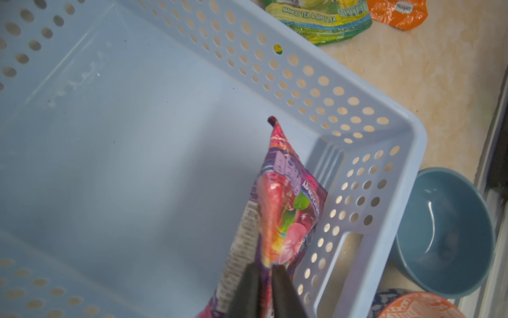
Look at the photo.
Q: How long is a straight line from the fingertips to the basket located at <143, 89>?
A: 7.4 inches.
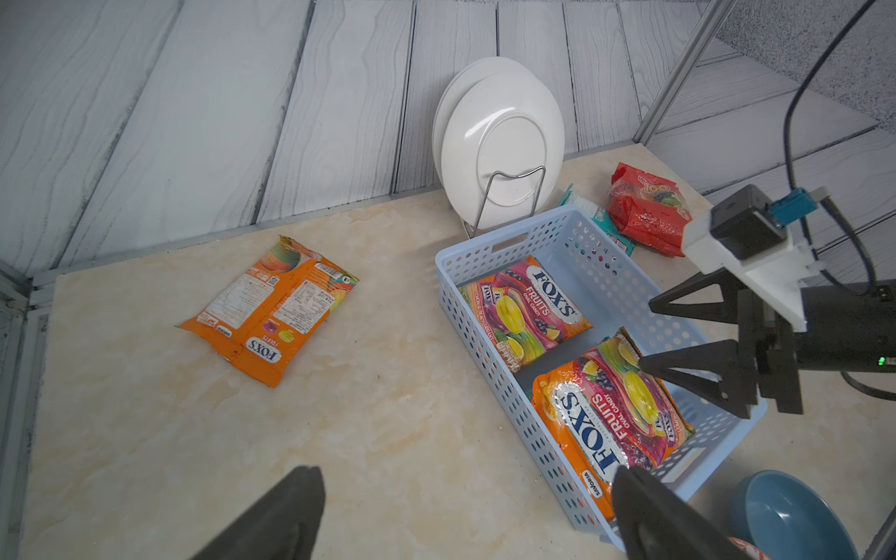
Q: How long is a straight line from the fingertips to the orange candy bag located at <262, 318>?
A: 14.5 inches.
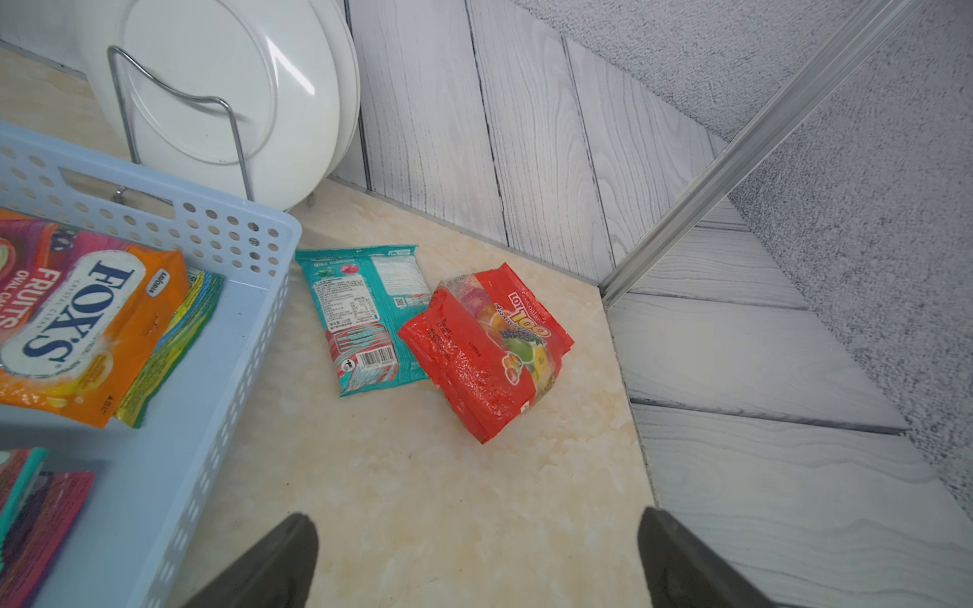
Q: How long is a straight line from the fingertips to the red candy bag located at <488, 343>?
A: 9.2 inches.
